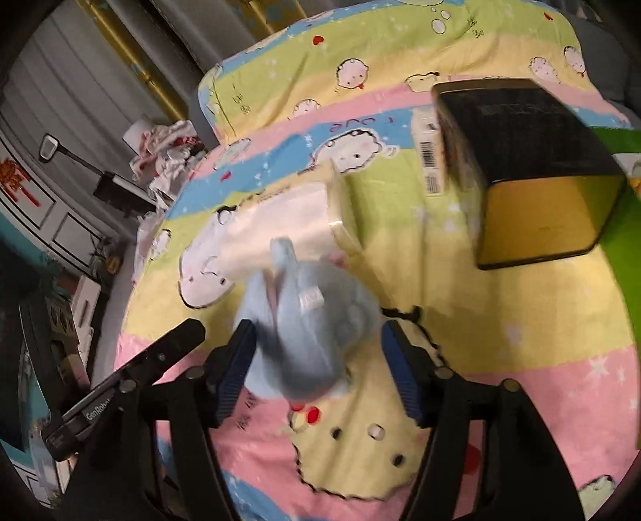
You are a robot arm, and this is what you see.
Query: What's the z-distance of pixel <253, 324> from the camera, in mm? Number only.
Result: 116
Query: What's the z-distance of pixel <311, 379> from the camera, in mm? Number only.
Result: 110
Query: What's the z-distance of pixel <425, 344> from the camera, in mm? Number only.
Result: 152
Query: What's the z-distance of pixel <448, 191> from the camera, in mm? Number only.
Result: 206
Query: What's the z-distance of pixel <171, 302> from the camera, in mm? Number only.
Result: 305
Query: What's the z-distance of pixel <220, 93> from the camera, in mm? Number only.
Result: 463
